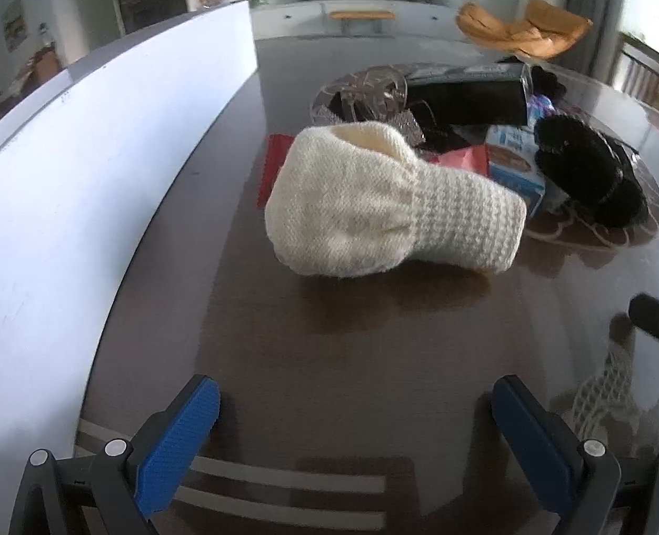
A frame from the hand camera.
- How distant is pixel <297, 128> from pixel <144, 429> in millimeters?
- 250 millimeters
- How distant is pixel <212, 334> from pixel <370, 369> in millimeters?
- 73 millimeters
- How distant is pixel <411, 477> from pixel <506, 40> in millimeters?
- 2169 millimeters
- Say which is more distant from the camera: pixel <212, 334> or pixel <144, 429>.
- pixel <212, 334>
- Nearer to camera: pixel <370, 369>, or pixel <411, 477>?
- pixel <411, 477>
- how far away is pixel <506, 40> from the camera in this shot
In millimeters, please.
- 1367 millimeters
